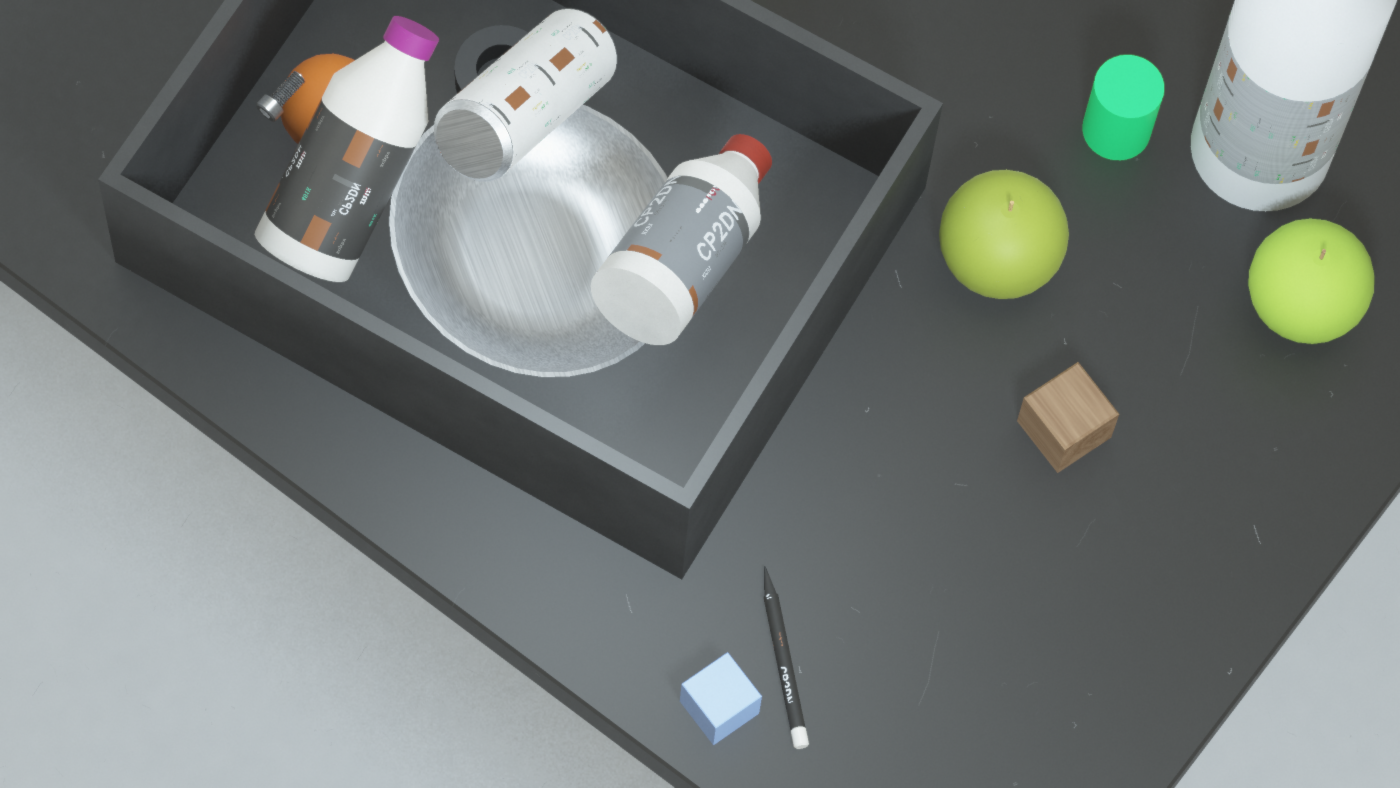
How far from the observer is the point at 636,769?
3344 millimetres

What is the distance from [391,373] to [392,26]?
0.203 metres

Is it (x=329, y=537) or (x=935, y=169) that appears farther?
(x=329, y=537)

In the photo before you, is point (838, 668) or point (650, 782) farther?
point (650, 782)

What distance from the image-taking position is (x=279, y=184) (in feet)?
8.466

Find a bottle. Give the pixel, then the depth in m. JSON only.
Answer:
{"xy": [683, 243], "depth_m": 2.536}

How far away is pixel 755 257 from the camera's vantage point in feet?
8.806

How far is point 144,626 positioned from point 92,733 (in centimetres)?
9.4

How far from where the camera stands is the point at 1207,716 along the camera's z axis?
101.85 inches

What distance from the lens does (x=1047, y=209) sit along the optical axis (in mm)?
2634

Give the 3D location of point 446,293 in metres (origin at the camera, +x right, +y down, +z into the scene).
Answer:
(-0.151, -0.060, 2.603)

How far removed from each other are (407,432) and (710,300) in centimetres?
20.3

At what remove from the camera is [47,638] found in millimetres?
3364

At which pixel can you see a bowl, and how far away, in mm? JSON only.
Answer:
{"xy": [524, 245], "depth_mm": 2634}

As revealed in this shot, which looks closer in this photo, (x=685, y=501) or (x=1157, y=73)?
(x=685, y=501)

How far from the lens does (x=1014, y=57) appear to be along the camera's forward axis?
2.746 metres

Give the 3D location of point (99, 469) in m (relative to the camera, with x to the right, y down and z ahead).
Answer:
(-0.469, 0.059, 3.418)

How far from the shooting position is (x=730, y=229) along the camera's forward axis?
2559 mm

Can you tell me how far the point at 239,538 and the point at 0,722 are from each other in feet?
0.762
